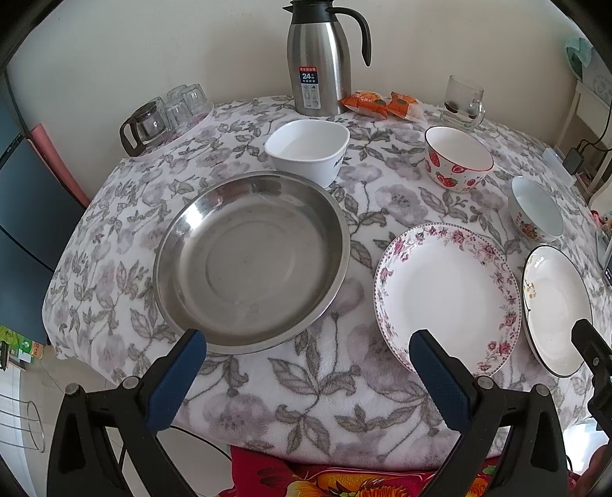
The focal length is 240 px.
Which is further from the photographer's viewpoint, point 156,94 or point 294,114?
point 156,94

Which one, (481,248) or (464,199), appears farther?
(464,199)

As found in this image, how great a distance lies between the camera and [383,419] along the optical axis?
0.17 meters

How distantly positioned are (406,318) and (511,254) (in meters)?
0.19

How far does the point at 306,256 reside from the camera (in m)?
0.28

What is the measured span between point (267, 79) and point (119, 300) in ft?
2.03

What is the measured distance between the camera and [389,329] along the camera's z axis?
0.21m

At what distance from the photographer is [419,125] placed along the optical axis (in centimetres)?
40.5

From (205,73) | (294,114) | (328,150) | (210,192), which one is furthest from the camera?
(205,73)

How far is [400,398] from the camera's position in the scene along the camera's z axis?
0.601ft

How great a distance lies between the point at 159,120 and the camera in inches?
18.48

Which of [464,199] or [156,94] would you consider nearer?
[464,199]

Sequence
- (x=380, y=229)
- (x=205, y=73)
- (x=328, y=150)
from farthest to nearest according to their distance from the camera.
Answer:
(x=205, y=73) → (x=328, y=150) → (x=380, y=229)

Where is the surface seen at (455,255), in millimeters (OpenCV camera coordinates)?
(179, 6, 250)

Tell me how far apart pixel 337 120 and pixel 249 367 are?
1.507 ft

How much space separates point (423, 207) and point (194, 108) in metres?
0.57

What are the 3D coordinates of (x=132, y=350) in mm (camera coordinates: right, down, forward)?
(-227, 128, 232)

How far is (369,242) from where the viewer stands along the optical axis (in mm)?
279

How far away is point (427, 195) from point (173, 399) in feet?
1.17

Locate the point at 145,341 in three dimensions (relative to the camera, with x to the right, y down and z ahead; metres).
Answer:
(-0.204, 0.114, 0.238)

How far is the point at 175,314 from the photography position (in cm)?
23.0

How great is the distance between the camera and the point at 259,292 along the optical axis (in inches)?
10.27

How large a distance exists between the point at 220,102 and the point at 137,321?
63.7 cm
